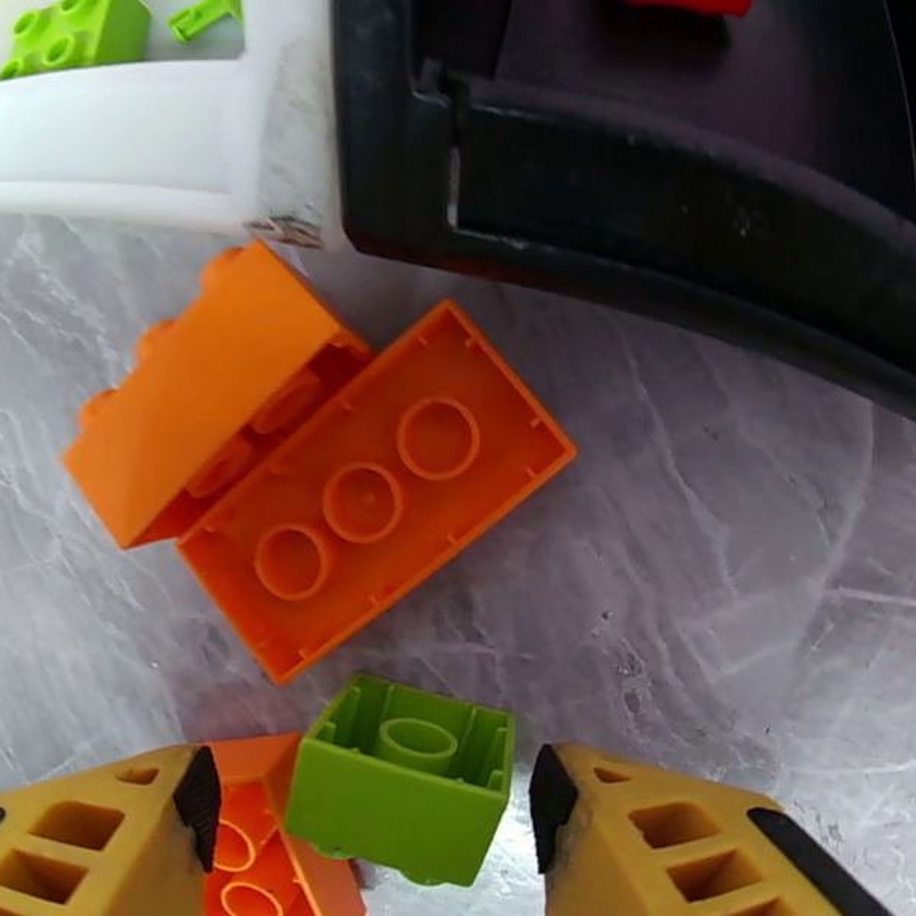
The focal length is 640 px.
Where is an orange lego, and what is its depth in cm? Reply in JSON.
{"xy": [434, 440], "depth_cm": 10.1}
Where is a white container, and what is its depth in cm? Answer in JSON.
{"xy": [216, 145], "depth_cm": 8.0}
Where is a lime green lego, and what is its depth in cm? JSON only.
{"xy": [399, 787], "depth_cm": 8.2}
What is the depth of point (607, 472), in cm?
10.5
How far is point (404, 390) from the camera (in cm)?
10.1
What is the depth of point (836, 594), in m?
0.09
